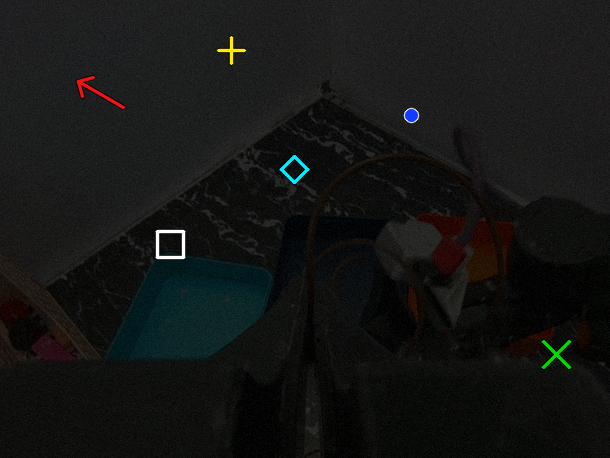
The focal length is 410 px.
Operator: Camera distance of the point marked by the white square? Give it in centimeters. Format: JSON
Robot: {"estimate_cm": 70.0}
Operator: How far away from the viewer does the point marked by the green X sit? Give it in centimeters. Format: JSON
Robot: {"estimate_cm": 54.4}
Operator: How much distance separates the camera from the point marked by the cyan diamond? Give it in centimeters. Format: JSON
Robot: {"estimate_cm": 78.7}
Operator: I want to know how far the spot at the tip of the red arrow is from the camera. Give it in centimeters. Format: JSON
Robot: {"estimate_cm": 56.9}
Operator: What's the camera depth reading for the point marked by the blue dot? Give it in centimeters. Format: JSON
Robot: {"estimate_cm": 82.6}
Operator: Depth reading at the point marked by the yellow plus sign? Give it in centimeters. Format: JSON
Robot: {"estimate_cm": 71.8}
